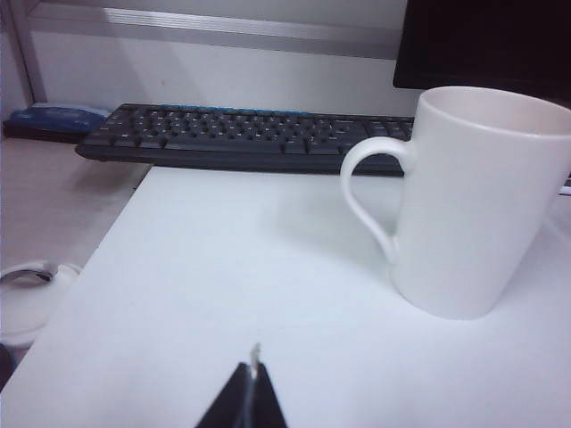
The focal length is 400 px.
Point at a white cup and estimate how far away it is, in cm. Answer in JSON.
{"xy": [484, 160], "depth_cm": 19.4}
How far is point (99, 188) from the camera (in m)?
0.430
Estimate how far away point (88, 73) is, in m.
0.583
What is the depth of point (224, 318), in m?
0.238
